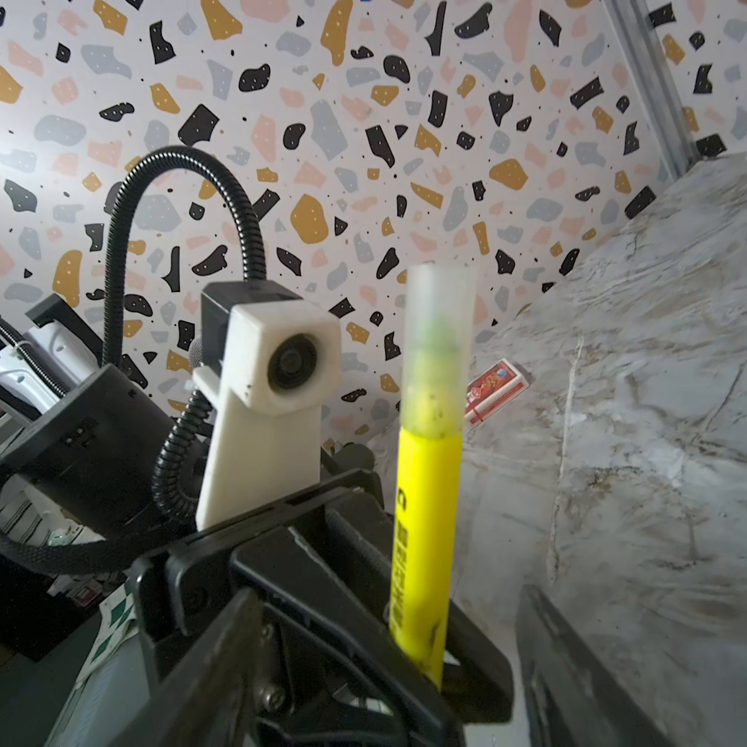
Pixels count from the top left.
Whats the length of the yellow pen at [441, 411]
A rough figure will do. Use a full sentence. At full length, the yellow pen at [441, 411] measures close to 9 cm.
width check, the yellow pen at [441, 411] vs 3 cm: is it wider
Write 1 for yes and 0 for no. 0
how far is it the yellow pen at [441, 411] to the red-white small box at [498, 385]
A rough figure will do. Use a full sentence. The real-world distance between the yellow pen at [441, 411] and the red-white small box at [498, 385] is approximately 44 cm.
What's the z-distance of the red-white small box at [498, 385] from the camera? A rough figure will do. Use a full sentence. The depth at the red-white small box at [498, 385] is 52 cm.
